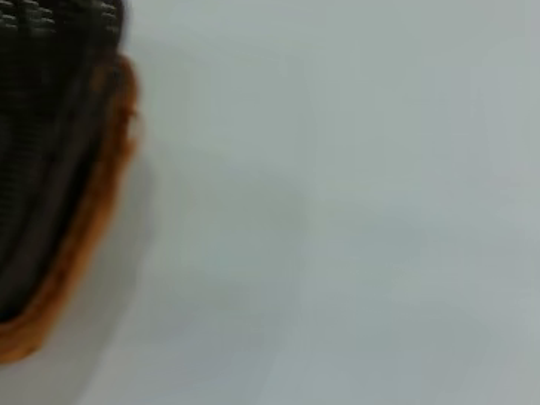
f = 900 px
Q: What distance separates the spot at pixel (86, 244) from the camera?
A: 18.4 in
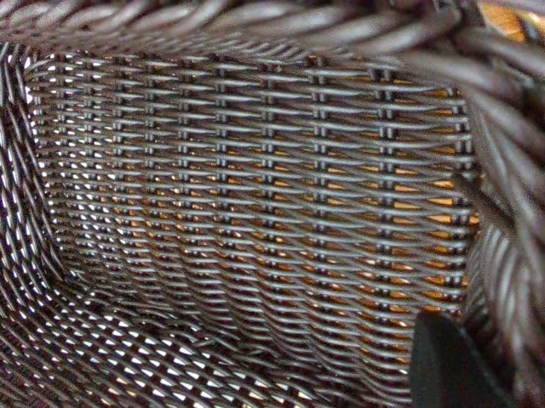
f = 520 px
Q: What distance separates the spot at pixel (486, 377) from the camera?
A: 3.7 in
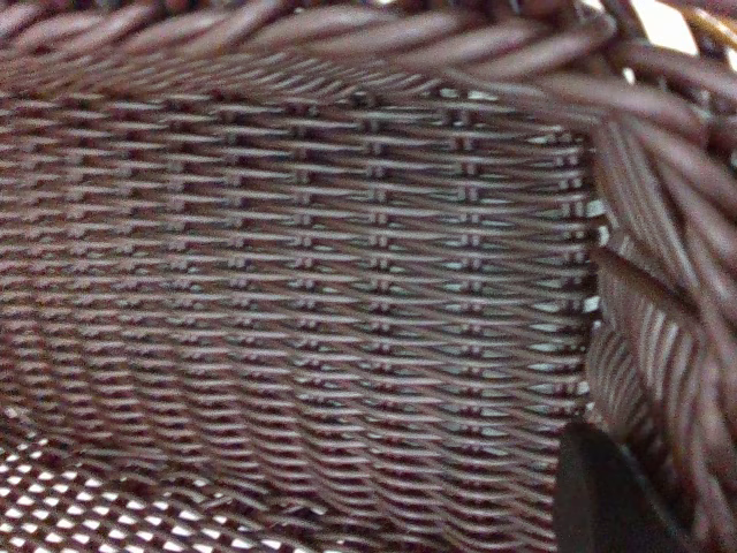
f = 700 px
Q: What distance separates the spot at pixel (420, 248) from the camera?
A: 7.4 in
